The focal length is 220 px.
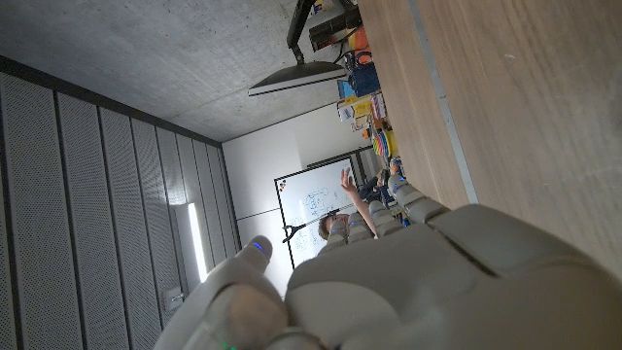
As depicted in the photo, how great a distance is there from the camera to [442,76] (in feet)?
0.762

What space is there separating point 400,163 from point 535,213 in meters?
0.508

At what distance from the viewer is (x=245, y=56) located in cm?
142.5

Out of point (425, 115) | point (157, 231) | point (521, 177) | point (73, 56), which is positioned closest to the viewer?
point (521, 177)

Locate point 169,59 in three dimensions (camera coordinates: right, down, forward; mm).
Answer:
(-853, -693, 1290)

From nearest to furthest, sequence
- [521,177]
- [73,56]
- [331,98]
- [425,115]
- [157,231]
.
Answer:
1. [521,177]
2. [425,115]
3. [73,56]
4. [157,231]
5. [331,98]

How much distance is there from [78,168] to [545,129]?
1.806 meters

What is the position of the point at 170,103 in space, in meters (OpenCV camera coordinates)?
(-1.108, -0.592, 1.688)

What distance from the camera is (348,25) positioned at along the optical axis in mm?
617

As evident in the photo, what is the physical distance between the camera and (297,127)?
2.460m

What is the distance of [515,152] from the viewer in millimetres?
158

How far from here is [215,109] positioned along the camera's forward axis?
6.333ft

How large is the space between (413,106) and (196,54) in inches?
56.41

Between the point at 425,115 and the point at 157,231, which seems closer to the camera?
the point at 425,115

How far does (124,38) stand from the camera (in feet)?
3.587

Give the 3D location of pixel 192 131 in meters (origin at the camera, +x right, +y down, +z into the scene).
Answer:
(-1.216, -0.507, 2.199)

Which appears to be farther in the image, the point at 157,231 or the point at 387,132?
the point at 157,231

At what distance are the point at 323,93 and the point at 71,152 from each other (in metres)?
1.857

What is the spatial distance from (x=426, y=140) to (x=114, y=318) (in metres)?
1.702

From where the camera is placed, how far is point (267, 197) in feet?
8.051

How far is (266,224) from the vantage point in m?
2.414

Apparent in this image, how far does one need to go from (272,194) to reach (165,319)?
1.344 m
